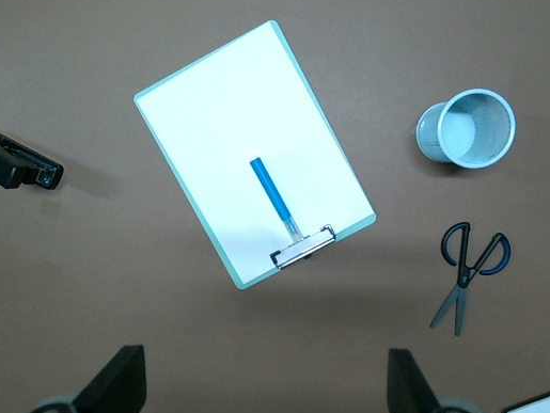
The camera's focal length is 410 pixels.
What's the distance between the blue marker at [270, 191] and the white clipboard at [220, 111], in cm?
13.0 cm
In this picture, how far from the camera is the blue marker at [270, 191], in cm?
56.7 cm
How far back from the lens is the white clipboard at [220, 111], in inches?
22.6 in
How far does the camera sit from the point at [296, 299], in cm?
59.3 cm
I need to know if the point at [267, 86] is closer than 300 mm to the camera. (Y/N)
N
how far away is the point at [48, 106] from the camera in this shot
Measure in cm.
59.1 cm
